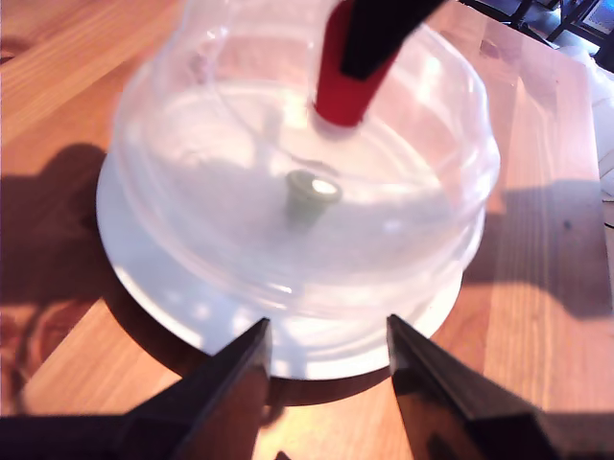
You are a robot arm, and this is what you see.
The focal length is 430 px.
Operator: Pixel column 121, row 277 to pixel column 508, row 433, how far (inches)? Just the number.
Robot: 6.6
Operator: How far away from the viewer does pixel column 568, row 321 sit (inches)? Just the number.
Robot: 10.9
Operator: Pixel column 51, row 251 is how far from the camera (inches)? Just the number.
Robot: 8.1
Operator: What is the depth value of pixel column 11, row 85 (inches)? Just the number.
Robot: 10.1
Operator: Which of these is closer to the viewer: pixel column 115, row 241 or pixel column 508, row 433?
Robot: pixel column 508, row 433
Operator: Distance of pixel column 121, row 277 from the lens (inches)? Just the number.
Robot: 7.4
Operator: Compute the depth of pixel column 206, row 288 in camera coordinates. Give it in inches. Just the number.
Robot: 8.0
